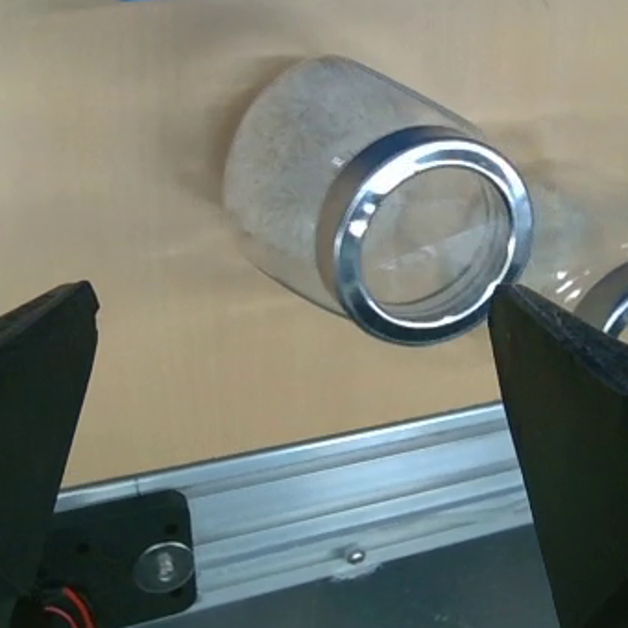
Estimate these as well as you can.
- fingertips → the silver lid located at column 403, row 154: 78 millimeters.
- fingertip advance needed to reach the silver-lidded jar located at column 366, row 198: 56 millimeters.
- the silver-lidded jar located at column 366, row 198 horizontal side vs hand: Right.
